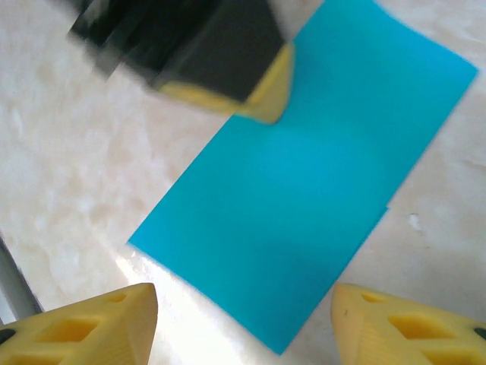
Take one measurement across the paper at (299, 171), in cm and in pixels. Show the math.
True size: about 20.2 cm
Edges: (206, 295), (407, 29)
Apparent size = sqrt((407 - 206)^2 + (295 - 29)^2) = 333 px
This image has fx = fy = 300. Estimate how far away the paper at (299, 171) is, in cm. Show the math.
Distance = focal length * true size / apparent size = 300 * 20.2 / 333 = 18.2 cm
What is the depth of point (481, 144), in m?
0.162
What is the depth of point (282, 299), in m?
0.156
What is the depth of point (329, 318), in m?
0.152
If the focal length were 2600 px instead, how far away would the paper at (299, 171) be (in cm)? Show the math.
Distance = focal length * true size / apparent size = 2600 * 20.2 / 333 = 157.7 cm
